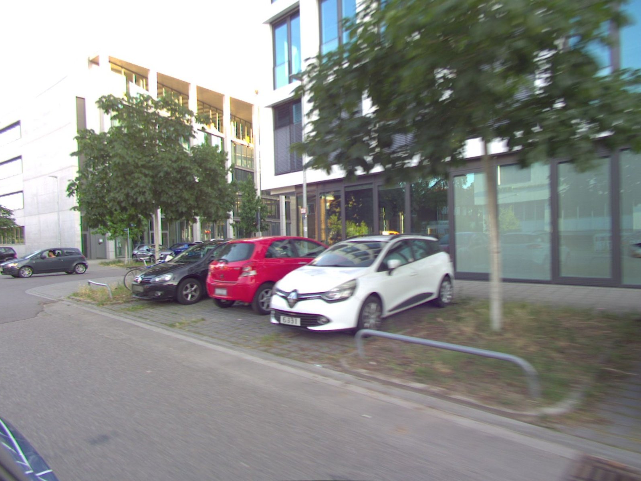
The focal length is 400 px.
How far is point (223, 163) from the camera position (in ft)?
44.0

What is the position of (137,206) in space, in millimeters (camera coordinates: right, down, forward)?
(-5867, -1065, 12963)

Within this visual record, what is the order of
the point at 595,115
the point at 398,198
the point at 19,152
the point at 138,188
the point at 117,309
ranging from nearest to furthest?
the point at 595,115, the point at 117,309, the point at 138,188, the point at 398,198, the point at 19,152

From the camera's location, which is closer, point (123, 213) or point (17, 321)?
point (17, 321)

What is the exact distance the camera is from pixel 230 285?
7.80m

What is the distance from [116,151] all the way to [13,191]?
41.5m

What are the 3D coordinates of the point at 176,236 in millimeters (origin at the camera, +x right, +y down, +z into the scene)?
(-21201, -631, 59347)

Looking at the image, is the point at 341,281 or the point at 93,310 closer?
the point at 341,281

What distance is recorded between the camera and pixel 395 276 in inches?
249

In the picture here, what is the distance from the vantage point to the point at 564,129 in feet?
14.0

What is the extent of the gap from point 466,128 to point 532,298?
5.52 m

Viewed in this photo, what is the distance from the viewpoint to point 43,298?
1280cm

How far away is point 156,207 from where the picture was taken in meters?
11.8

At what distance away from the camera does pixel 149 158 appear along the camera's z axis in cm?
1156

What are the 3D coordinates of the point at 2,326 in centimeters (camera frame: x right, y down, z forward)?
(-627, 165, 801)

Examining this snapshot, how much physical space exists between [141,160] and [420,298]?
28.3 feet

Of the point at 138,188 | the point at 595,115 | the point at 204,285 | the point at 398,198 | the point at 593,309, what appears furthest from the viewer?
the point at 398,198

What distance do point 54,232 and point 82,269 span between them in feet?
56.3

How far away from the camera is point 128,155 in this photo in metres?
10.8

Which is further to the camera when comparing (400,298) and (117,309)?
(117,309)

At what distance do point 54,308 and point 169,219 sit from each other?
3.66 meters

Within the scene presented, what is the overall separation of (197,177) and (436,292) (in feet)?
24.9

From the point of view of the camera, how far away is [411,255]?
22.8ft
